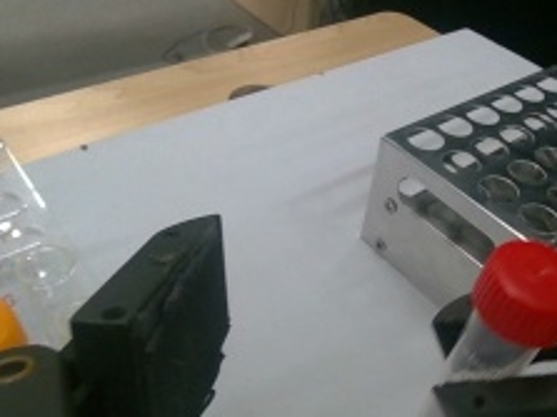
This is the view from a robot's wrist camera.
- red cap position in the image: [530, 293]
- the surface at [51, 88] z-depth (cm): 173.9
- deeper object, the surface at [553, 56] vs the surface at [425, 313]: surface at [553, 56]
